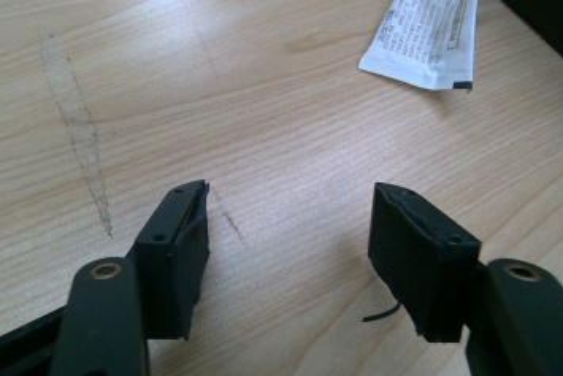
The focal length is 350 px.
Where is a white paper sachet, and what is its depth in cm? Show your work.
Pixel: (419, 53)
Edge pixels: (373, 40), (472, 46)
Size in pixels = sqrt((472 - 373)**2 + (46 - 40)**2) = 99 px
True size ~ 3.8 cm
Distance = focal length * true size / size in pixels = 350 * 3.8 / 99 = 13.4 cm
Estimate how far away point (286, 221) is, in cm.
11.7
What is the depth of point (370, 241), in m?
0.108
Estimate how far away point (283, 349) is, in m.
0.102
